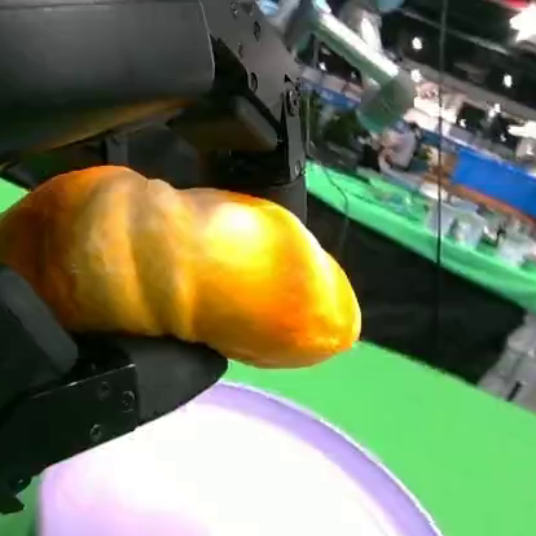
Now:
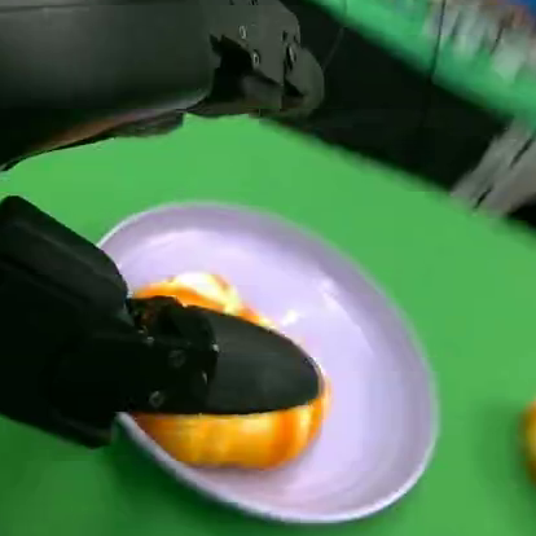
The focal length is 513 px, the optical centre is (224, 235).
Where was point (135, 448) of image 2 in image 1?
out of view
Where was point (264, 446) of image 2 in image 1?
out of view
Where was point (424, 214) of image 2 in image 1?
[445, 403]
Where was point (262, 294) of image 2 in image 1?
[259, 485]
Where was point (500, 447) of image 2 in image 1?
out of view
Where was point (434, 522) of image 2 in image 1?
out of view
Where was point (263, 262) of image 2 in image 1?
[262, 447]
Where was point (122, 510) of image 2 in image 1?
out of view
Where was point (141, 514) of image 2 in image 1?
out of view
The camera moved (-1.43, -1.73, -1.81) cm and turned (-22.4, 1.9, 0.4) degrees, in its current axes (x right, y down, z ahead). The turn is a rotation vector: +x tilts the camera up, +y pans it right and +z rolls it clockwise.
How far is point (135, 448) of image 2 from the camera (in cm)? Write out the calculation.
Same point in image 1: out of view, so can't triangulate
Depth ≈ 21.9 cm
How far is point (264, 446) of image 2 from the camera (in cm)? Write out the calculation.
Same point in image 1: out of view, so can't triangulate
Depth ≈ 21.8 cm
